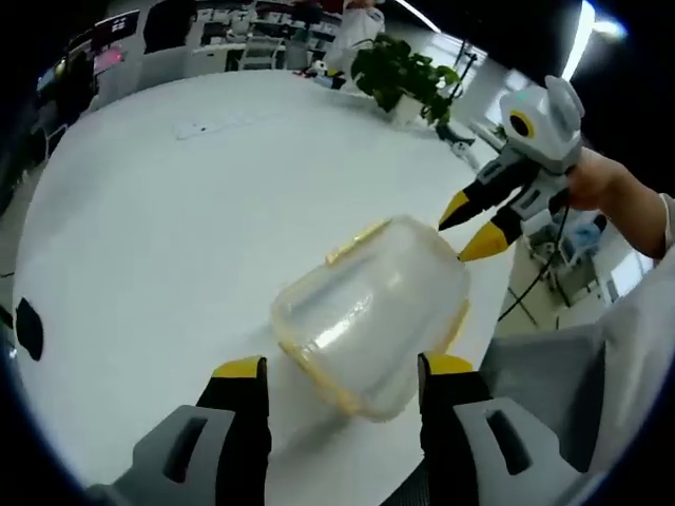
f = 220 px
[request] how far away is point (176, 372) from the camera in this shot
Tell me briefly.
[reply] The range from the camera to point (176, 372) is 0.130 m.
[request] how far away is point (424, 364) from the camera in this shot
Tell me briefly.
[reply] The range from the camera to point (424, 364) is 0.094 m.
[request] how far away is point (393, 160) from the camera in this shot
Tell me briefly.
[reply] The range from the camera to point (393, 160) is 0.447 m.
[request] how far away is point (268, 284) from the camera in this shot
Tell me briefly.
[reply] The range from the camera to point (268, 284) is 0.209 m.
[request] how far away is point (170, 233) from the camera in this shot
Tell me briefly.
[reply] The range from the camera to point (170, 233) is 0.197 m.
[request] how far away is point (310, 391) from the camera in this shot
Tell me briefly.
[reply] The range from the camera to point (310, 391) is 0.164 m.
